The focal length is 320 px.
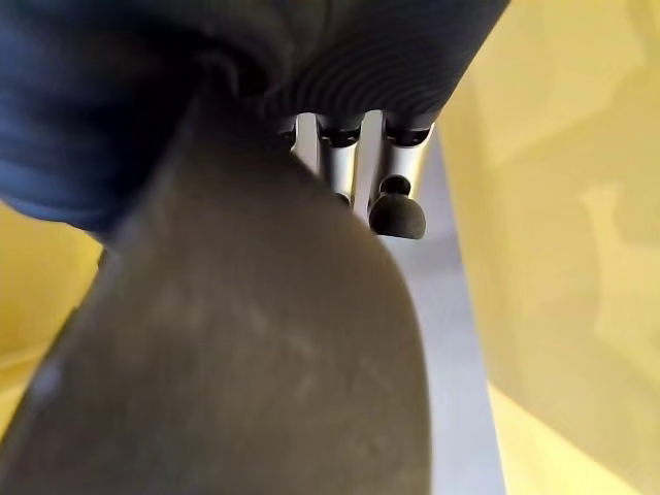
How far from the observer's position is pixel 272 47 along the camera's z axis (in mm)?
53

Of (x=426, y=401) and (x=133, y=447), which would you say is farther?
(x=426, y=401)

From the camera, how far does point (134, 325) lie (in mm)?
53

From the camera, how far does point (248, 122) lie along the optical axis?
66 millimetres

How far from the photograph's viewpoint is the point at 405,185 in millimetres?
116

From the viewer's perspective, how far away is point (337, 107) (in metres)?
0.076

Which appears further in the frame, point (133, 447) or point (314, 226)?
point (314, 226)

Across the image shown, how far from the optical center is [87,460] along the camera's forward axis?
0.045 m

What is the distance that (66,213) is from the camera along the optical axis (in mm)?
62

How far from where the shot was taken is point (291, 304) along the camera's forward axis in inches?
2.47

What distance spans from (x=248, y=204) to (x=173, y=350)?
1.16 inches

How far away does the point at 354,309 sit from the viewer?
70 millimetres

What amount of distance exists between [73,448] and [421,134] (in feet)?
0.359

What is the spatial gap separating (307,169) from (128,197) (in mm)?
37

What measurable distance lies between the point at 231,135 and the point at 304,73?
0.063 feet

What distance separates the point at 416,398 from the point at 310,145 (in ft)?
0.295

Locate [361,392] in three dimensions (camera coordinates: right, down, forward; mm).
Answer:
(9, 26, 65)

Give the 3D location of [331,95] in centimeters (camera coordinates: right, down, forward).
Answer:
(0.4, -3.7, 7.2)

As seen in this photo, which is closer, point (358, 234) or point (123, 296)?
point (123, 296)

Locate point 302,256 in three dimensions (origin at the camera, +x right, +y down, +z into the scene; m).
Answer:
(-0.002, -0.001, 0.067)
